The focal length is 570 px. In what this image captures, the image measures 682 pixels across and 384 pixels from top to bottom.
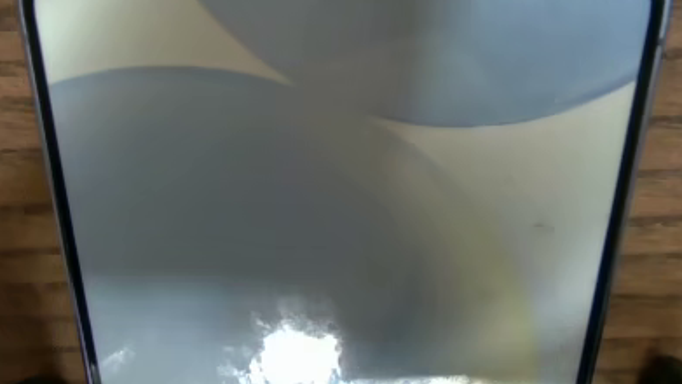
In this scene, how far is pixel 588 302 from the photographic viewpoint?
0.081 m

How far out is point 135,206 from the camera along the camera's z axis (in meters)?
0.076

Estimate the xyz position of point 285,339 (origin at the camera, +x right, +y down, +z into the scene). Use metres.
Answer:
(-0.008, 0.022, 0.083)

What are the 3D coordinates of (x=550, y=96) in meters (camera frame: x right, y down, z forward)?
(0.026, -0.012, 0.070)

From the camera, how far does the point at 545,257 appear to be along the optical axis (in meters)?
0.078

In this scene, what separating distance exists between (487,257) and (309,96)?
0.033 m

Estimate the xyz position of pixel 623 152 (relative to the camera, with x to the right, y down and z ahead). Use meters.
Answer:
(0.036, -0.005, 0.073)

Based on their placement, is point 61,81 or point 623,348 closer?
point 61,81

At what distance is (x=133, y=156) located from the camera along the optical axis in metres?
0.074

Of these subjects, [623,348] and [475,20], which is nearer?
[475,20]

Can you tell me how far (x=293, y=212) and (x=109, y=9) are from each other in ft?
0.110

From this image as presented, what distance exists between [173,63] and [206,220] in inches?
0.83

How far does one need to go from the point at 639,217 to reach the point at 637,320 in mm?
18

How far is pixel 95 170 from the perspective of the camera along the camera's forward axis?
0.074 metres

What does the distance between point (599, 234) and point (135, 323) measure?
0.067m

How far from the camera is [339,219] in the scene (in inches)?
3.03

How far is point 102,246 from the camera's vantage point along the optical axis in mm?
78

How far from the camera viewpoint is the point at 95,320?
8.2 centimetres

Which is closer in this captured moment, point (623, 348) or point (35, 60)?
point (35, 60)

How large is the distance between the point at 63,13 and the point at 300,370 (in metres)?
0.058

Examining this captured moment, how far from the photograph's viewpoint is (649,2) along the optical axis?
66 millimetres
